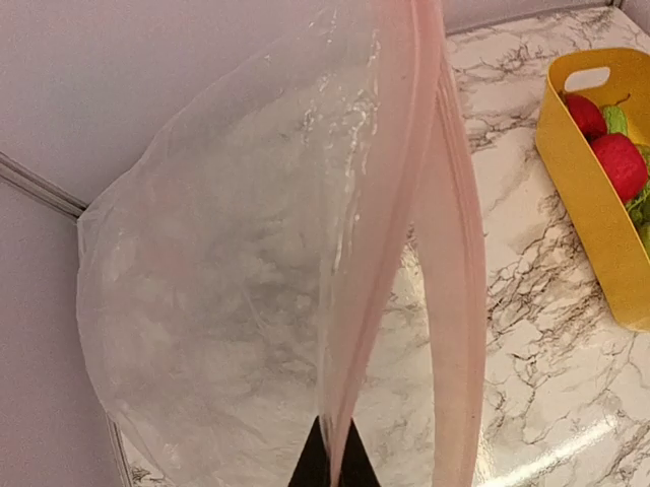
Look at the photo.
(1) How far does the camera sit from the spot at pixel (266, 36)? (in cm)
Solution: 41.2
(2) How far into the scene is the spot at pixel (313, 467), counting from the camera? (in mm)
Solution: 65
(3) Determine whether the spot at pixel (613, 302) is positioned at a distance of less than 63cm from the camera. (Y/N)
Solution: Y.
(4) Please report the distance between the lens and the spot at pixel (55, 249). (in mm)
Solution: 480
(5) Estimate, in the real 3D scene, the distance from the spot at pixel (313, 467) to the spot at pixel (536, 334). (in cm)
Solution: 32.7
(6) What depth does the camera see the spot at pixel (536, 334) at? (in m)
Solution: 0.306
